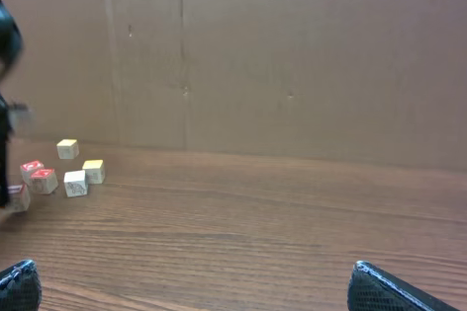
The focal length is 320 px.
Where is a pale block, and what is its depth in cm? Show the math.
Pixel: (74, 181)
Opposite edges: (74, 171), (77, 195)
Size in pixels = √((77 − 74)² + (195 − 171)²) = 24 px
Real size ≈ 3.8 cm
Distance = focal length × real size / size in pixels = 320 × 3.8 / 24 = 50.7 cm
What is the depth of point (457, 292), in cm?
31.5
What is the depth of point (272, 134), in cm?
59.8
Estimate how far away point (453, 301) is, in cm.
30.5
